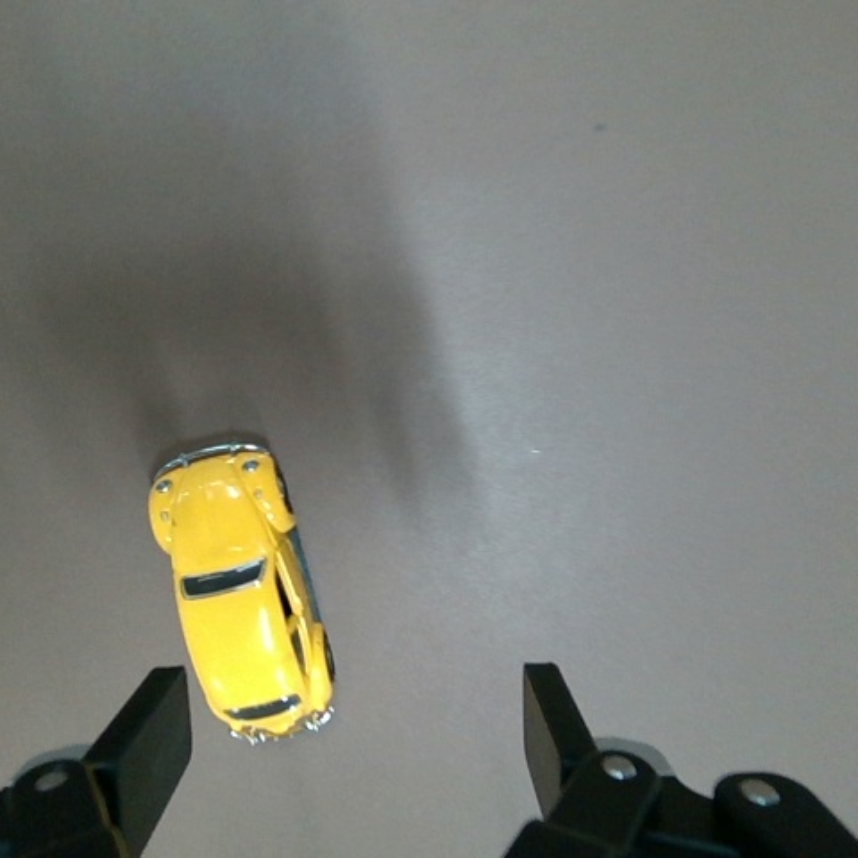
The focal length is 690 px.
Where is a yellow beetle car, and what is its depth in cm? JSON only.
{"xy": [222, 517], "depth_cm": 23.1}
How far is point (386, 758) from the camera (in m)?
0.274
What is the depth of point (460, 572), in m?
0.263
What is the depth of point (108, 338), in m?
0.245
